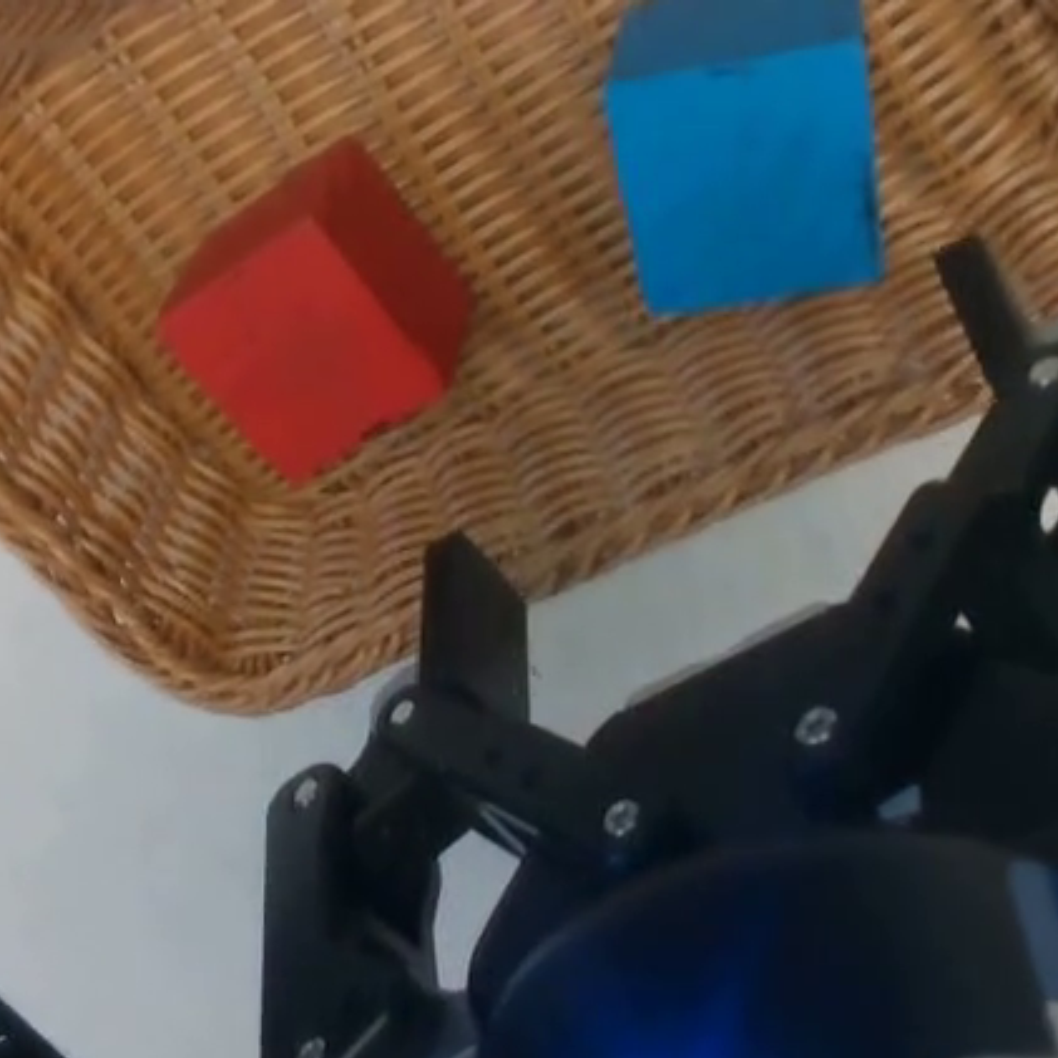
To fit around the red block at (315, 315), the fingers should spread 6.4 centimeters.
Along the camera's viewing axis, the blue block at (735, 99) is 29.2 centimeters out.
